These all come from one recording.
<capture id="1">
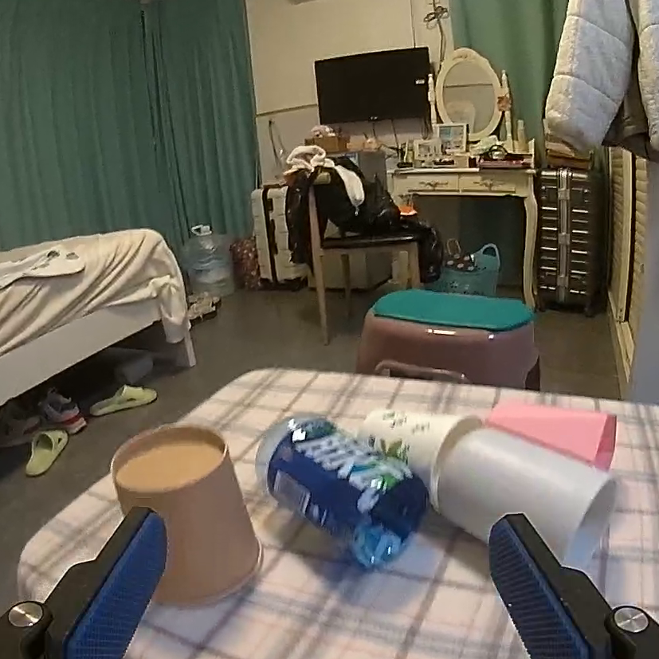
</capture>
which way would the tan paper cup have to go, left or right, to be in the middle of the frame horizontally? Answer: right
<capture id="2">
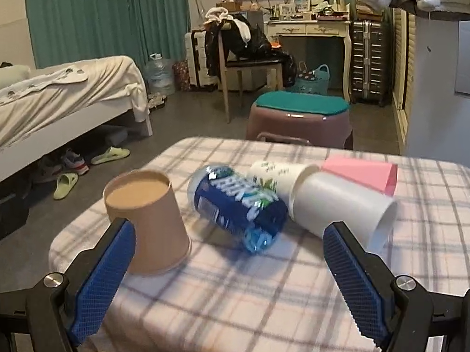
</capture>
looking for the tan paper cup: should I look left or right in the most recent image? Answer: left
